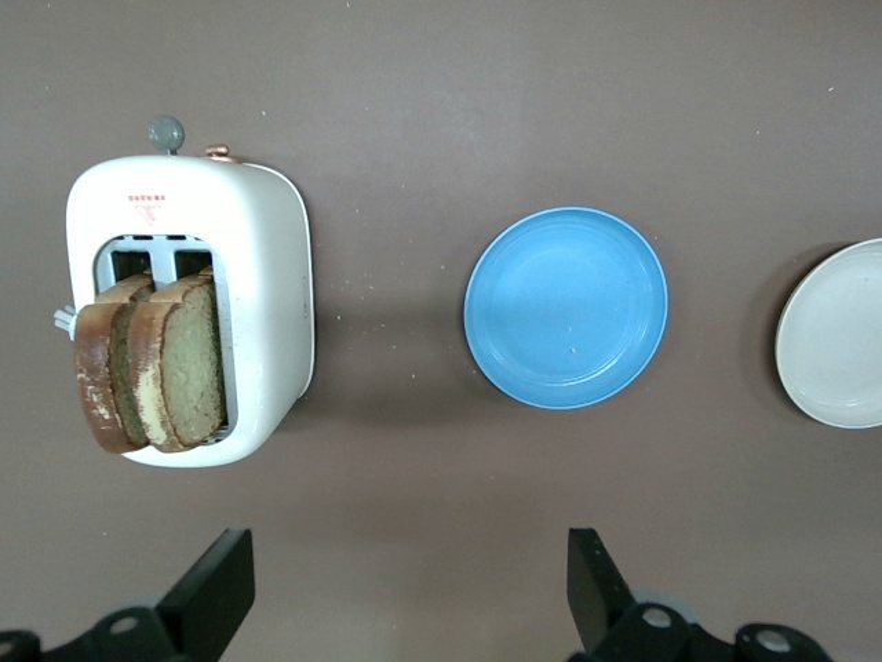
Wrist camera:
[request] Depth of the toast slice at column 102, row 323 from the viewer (cm)? Leave out the unit.
[reply] 31
[request] For a 13 centimetres opening, is the blue plate at column 568, row 290 narrow enough?
[reply] Nope
[request] Could you estimate how far the blue plate at column 568, row 290 is from the camera (cm)? Leave out the unit.
[reply] 53
[request] What's the distance to the toaster at column 170, row 214 from the camera position (cm)? Leave out the unit.
[reply] 35
